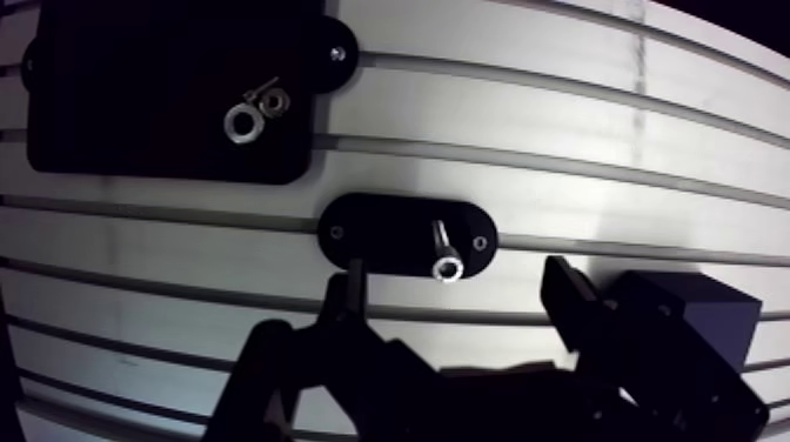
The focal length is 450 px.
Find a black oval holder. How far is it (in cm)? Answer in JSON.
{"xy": [382, 232], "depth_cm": 25.2}
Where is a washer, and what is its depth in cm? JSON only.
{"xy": [243, 121], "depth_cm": 24.7}
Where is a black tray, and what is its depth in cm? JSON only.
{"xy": [141, 84], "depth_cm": 24.1}
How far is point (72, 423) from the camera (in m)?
0.28
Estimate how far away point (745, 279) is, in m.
0.28
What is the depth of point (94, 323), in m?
0.28
